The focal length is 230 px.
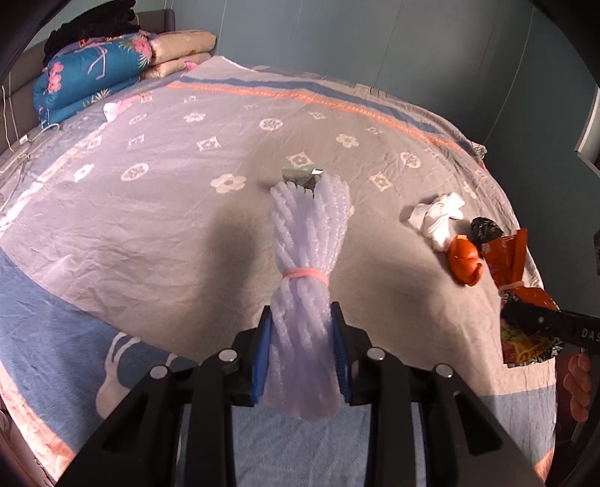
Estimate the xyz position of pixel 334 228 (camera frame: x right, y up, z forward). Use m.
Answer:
(0.021, 0.016, 0.138)

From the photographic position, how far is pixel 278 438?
122 millimetres

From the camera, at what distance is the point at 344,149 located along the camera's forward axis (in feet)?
1.246

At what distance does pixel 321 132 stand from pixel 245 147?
0.159 meters

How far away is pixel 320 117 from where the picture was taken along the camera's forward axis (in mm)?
446

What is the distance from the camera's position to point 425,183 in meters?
0.362

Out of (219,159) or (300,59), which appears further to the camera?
(300,59)

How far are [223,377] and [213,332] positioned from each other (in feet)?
0.370

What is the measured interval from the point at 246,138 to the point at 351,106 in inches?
14.19

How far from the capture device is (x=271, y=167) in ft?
1.048

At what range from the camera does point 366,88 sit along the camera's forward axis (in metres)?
1.070

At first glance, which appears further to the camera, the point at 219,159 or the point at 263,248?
the point at 219,159

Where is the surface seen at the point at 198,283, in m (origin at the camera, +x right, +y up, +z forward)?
(-0.092, -0.025, 0.191)

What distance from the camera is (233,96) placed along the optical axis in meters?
0.472

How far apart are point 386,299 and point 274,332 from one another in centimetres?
15.2

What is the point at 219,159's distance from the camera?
1.022 ft

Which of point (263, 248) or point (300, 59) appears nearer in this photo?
point (263, 248)

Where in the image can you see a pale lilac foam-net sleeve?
(308, 262)
